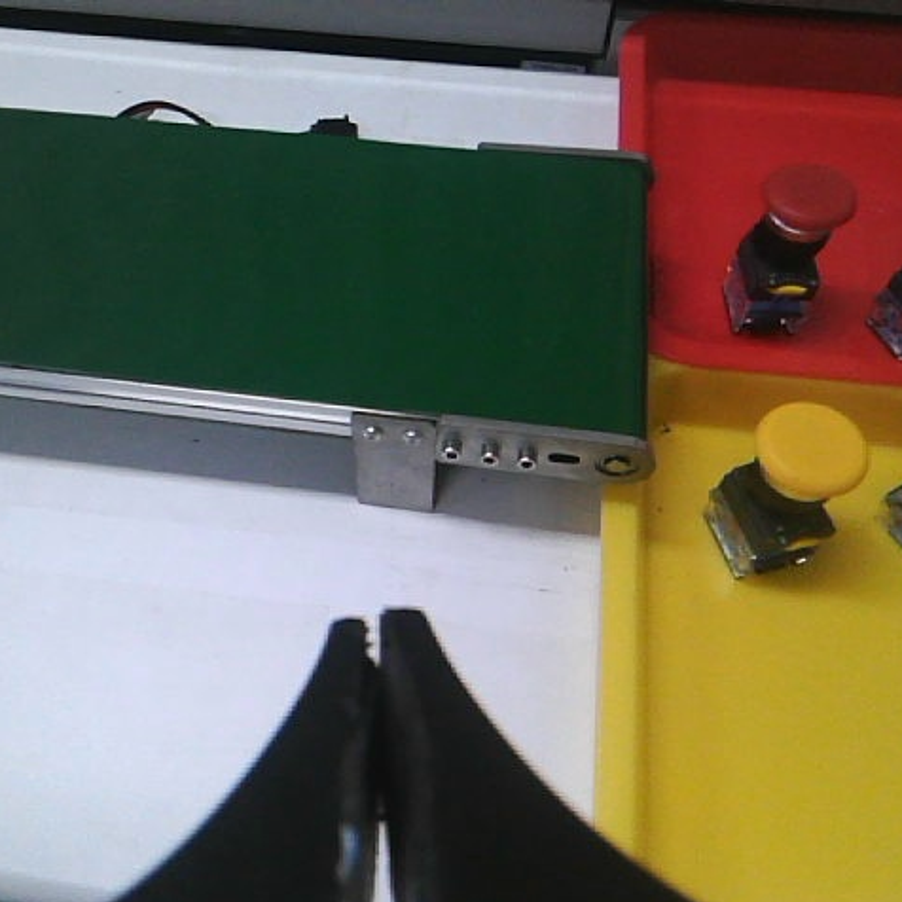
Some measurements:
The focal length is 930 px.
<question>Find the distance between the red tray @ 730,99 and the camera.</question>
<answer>Depth: 0.540 meters.</answer>
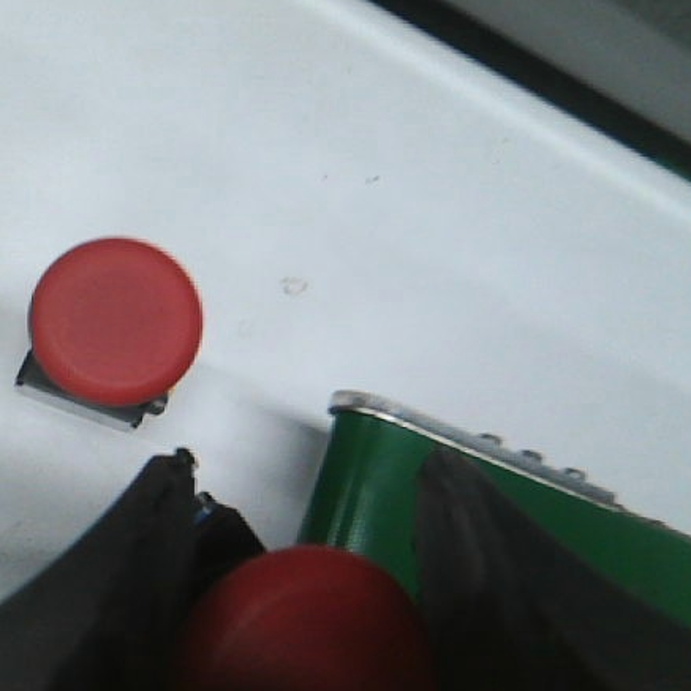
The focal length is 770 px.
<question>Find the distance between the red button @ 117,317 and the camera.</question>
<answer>Depth: 0.176 meters.</answer>
